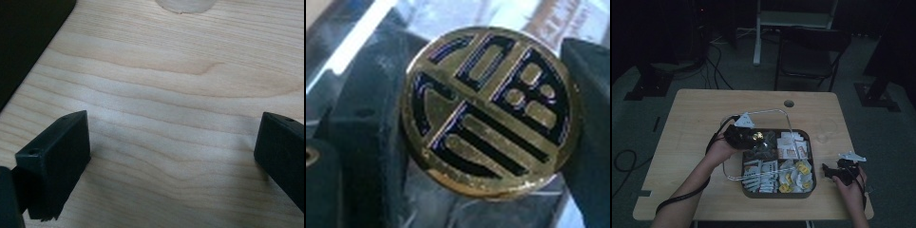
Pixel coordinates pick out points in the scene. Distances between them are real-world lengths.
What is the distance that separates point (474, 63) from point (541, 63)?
13 mm

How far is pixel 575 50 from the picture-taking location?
9.8 centimetres

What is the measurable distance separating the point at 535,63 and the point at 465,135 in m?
0.020

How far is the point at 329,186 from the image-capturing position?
0.066 m

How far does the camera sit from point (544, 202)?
0.189 m

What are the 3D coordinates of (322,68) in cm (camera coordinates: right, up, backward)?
(-6.0, 2.1, -21.3)

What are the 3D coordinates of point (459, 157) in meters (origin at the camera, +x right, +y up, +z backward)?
(0.000, -0.008, -0.088)

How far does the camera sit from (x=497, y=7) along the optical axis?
0.256m

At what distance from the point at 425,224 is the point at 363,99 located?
120mm

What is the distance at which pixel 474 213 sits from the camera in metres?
0.194

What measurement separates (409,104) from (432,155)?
11mm

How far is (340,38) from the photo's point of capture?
0.218 meters

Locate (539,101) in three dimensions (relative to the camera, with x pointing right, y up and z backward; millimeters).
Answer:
(15, 2, -93)

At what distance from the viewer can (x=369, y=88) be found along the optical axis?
3.32 inches

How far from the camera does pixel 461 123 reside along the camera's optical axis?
0.298 feet

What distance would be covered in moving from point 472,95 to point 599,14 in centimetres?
20.1

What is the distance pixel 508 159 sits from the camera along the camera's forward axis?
0.088 metres

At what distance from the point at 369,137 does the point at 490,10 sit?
0.628ft
